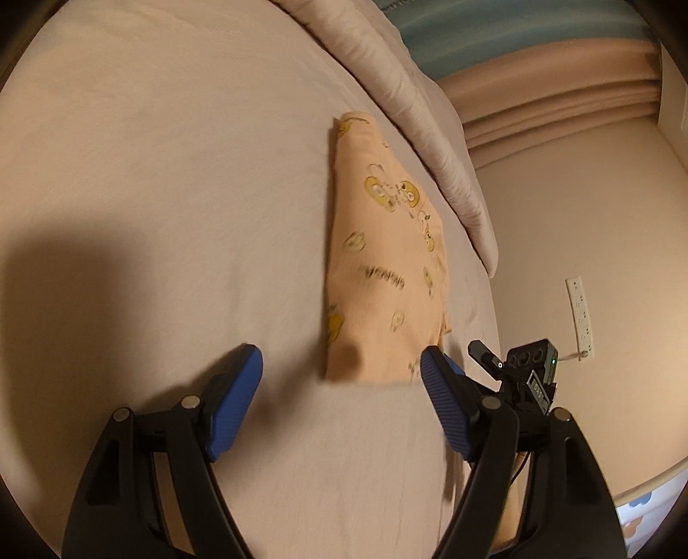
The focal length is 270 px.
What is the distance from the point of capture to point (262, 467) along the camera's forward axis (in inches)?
3.59

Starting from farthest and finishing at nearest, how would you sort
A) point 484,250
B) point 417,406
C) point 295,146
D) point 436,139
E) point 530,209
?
point 530,209 → point 484,250 → point 436,139 → point 417,406 → point 295,146

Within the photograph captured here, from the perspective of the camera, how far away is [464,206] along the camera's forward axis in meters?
0.59

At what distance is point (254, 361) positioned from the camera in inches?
3.93

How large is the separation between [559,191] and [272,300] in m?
1.60

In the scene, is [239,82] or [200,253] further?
[239,82]

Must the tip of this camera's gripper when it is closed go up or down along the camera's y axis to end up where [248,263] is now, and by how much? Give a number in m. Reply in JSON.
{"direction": "up", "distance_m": 0.043}

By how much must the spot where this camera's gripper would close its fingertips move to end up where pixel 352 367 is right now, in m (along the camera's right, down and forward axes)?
(0.005, 0.013, 0.009)

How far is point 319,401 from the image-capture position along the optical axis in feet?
0.43

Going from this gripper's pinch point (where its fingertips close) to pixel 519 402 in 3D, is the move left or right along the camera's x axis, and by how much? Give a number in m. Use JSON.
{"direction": "right", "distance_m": 0.180}

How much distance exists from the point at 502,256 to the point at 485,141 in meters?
0.63

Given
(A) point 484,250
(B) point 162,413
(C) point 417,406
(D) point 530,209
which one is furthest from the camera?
(D) point 530,209

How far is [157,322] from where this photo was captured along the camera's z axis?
0.255ft

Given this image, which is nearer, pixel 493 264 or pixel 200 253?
pixel 200 253

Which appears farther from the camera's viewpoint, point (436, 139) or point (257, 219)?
point (436, 139)

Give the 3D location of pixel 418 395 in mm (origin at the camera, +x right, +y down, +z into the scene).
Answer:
(72, 110, 229)

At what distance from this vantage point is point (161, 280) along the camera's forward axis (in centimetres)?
8.2

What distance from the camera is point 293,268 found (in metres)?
0.14

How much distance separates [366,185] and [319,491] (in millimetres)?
201

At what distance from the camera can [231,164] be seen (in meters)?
0.12

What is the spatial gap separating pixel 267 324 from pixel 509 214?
147.4 centimetres

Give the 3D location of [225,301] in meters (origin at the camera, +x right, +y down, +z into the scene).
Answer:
(-0.050, 0.008, 0.103)

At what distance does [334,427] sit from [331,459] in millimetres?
20

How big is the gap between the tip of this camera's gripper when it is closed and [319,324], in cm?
2.4

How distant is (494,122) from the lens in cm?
100.2

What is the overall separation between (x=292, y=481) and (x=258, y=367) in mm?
63

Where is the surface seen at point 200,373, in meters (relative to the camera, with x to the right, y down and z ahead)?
(-0.056, 0.036, 0.087)
